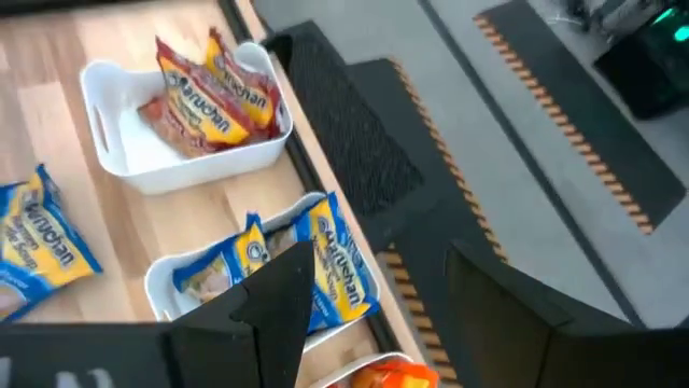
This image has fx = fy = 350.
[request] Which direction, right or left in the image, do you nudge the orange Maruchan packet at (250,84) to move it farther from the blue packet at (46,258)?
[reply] Right.
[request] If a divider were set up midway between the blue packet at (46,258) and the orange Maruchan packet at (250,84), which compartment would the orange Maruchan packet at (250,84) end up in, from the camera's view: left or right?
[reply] Right.
